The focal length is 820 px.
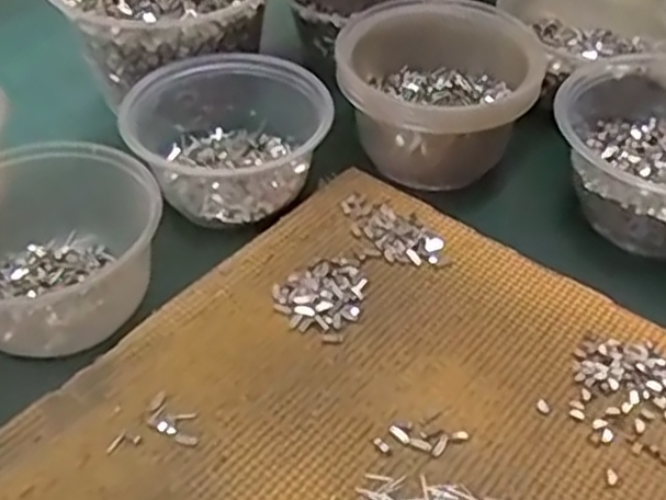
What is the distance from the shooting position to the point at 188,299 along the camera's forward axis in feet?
1.36

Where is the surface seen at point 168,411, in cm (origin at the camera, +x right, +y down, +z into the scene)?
(-7.3, 7.2, 36.5)

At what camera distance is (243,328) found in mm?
402

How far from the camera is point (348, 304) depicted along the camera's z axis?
1.342ft

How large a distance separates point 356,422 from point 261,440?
0.137 feet

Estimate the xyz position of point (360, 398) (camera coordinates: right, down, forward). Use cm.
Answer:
(1.2, 6.7, 37.1)

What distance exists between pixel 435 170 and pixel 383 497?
210mm

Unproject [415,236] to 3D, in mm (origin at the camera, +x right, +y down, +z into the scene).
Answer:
(44, -7, 439)

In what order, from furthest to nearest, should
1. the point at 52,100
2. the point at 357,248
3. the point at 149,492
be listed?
1. the point at 52,100
2. the point at 357,248
3. the point at 149,492

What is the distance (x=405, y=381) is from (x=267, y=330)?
0.237 ft

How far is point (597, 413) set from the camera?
0.36m

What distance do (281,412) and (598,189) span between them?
0.684 ft

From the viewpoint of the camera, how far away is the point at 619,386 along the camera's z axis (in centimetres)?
36.8

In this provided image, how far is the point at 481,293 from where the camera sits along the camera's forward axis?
1.366 ft

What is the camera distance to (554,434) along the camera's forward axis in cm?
35.6

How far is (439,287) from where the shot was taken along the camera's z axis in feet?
1.38

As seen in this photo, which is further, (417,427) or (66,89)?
(66,89)

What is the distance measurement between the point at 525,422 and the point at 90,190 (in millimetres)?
267

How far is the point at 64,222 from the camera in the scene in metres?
0.45

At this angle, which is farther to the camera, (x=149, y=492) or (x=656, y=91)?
(x=656, y=91)

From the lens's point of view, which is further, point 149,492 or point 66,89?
point 66,89

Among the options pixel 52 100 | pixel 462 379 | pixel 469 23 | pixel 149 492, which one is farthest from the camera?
pixel 52 100

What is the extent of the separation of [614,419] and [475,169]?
0.18 metres
